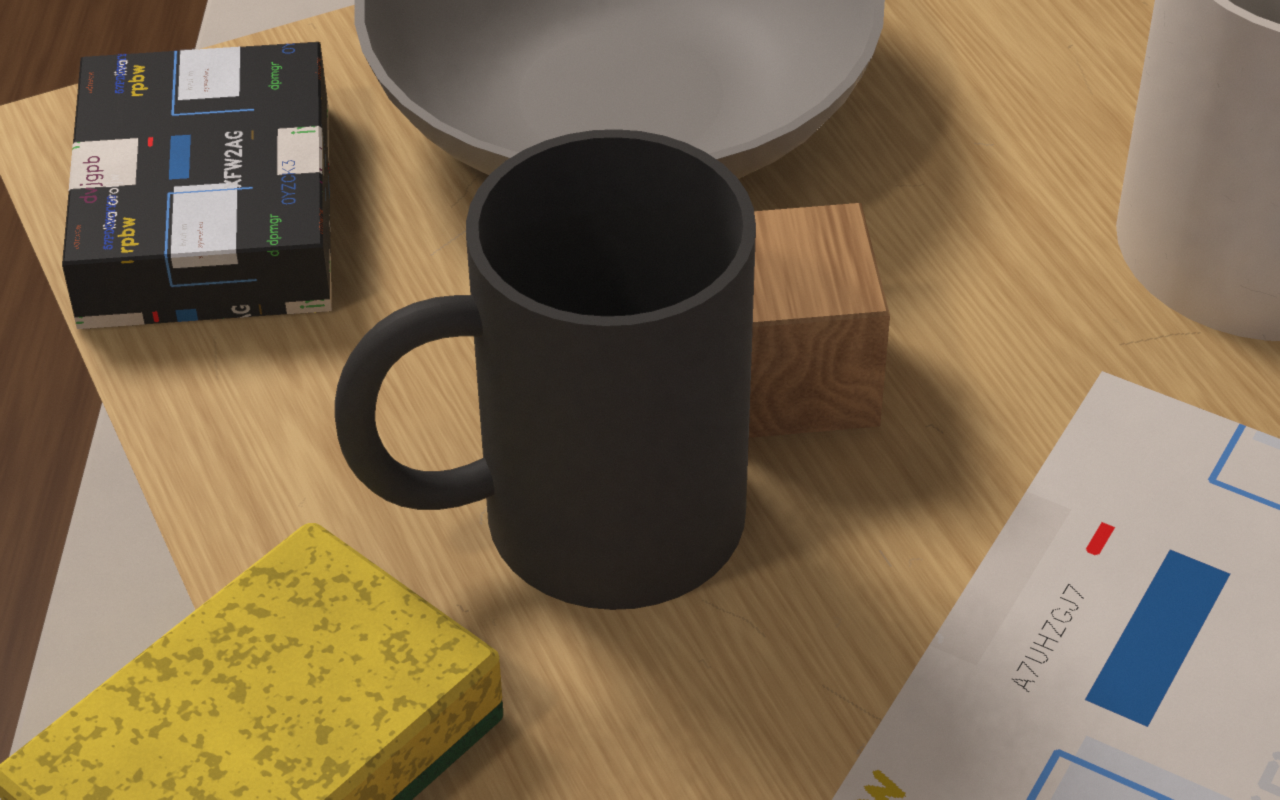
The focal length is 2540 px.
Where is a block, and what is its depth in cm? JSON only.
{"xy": [816, 323], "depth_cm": 65.8}
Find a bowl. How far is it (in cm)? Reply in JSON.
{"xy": [619, 70], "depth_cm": 79.1}
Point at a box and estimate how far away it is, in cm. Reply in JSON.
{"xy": [199, 186], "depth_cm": 72.1}
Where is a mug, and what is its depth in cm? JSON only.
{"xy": [589, 397], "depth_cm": 59.1}
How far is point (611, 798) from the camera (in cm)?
60.8
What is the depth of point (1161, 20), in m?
0.678
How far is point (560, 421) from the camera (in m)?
0.600
